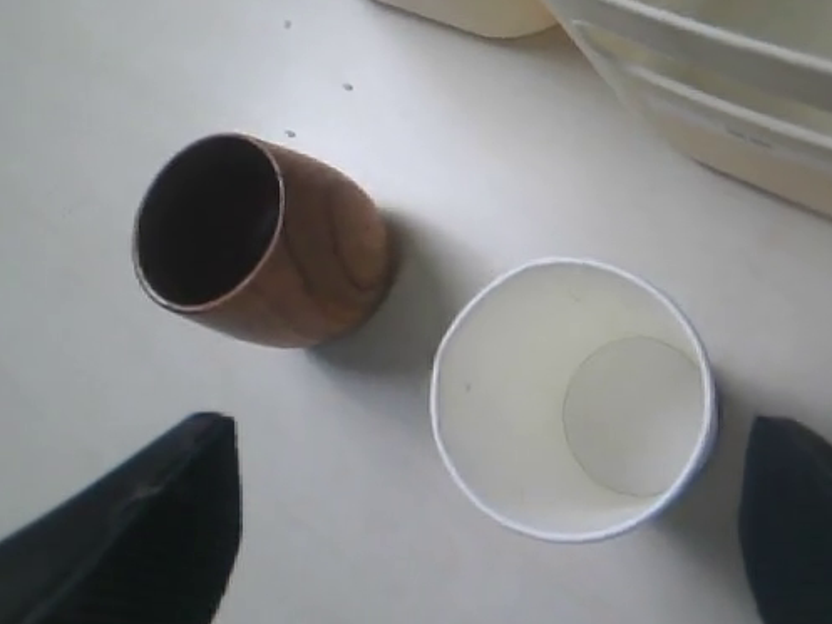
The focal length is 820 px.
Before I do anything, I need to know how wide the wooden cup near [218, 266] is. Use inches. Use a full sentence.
The breadth of the wooden cup near [218, 266] is about 3.7 in.
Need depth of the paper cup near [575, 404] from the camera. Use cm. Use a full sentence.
From the lens, the paper cup near [575, 404] is about 29.6 cm away.
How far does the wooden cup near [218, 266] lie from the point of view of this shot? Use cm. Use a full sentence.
Seen from the camera, the wooden cup near [218, 266] lies at a depth of 33.0 cm.
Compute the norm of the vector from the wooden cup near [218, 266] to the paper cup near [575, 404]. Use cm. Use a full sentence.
As the crow flies, the wooden cup near [218, 266] to the paper cup near [575, 404] is 15.1 cm.
